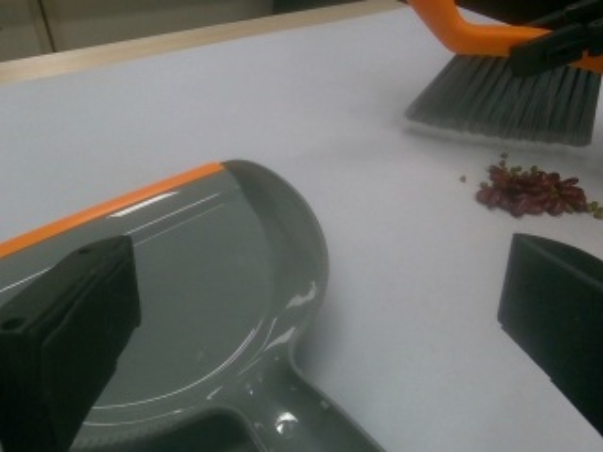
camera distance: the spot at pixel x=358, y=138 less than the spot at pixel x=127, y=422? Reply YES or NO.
NO.

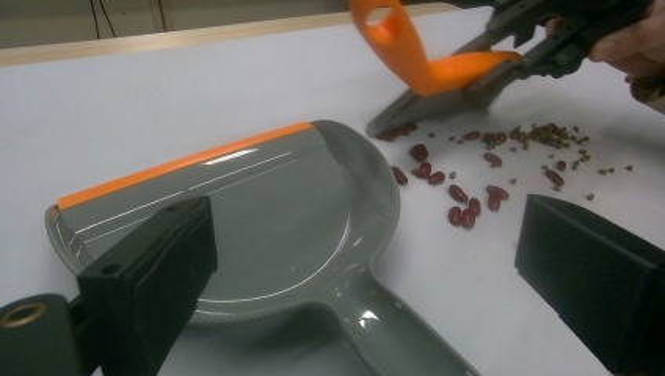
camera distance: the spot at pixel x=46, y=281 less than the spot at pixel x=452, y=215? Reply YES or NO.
YES.

